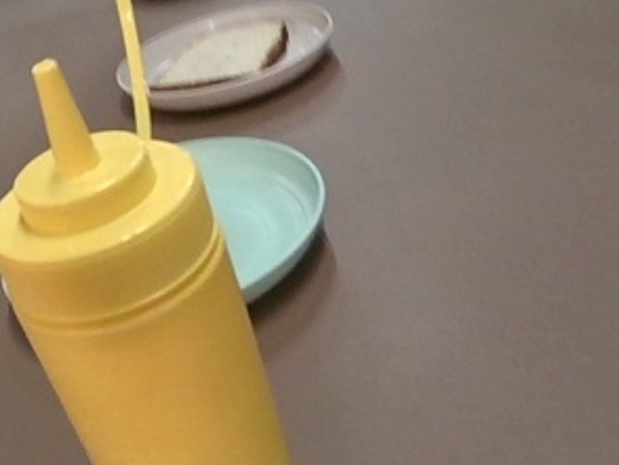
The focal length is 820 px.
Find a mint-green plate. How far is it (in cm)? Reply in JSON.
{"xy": [266, 192], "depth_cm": 50.9}
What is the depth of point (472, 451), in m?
0.317
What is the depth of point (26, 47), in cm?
100.5
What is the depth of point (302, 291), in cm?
43.4
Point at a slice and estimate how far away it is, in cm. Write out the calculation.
Pixel: (234, 51)
Edges: (162, 70), (286, 39)
Span in the image = √((286 - 162)² + (70 - 39)²) = 128 px
Real span ≈ 11.6 cm
Depth = focal length × real span / span in the image = 820 × 11.6 / 128 = 74.3 cm
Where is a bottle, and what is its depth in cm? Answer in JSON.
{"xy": [108, 249], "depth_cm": 20.0}
